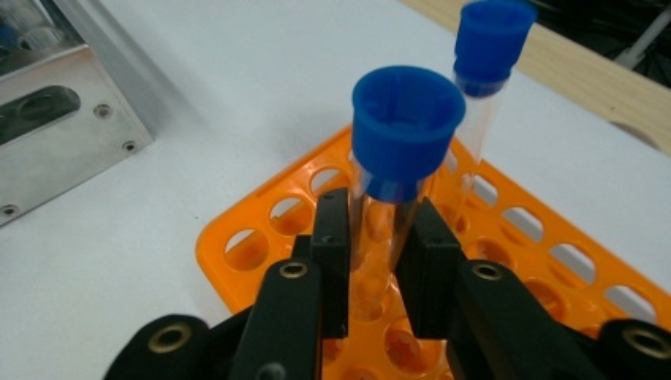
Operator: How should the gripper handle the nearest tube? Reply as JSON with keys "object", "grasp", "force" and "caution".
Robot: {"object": "nearest capped tube", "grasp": "pinch opposite sides of the tube body below the cap", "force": "light", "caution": "lift along the tube's axis so it doesn't catch on the rack, and keep clear of the tube behind it"}
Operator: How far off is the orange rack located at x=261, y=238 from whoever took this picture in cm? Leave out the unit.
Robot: 14.2
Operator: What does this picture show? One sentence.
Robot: A black gripper has its fingers on either side of a blue-capped clear tube at an orange perforated rack, with another capped tube behind it.
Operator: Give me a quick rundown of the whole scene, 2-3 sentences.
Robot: A black two-finger gripper is positioned around a clear, blue-capped test tube over an orange rack with round holes. A second blue-capped tube stands in the rack farther back. The rack is on a white surface, with part of a silver metal structure at the left and a wood-toned strip at the top right.
